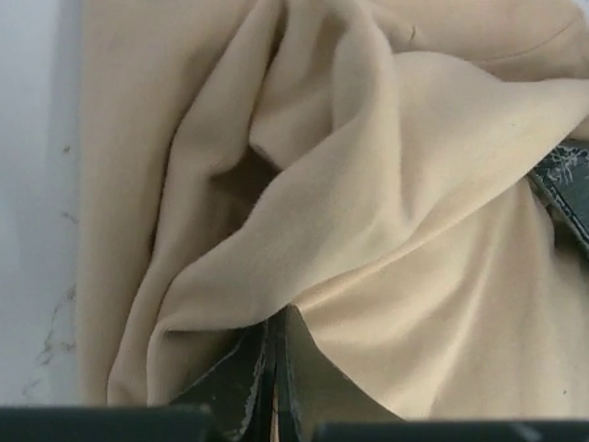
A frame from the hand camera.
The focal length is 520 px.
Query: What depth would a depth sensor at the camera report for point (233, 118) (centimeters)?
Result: 13.0 cm
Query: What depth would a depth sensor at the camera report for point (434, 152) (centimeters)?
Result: 14.3 cm
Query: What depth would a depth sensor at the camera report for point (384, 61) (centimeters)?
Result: 12.6 cm
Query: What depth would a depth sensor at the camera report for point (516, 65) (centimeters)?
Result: 20.8 cm
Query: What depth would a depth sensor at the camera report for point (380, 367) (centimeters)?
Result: 17.9 cm
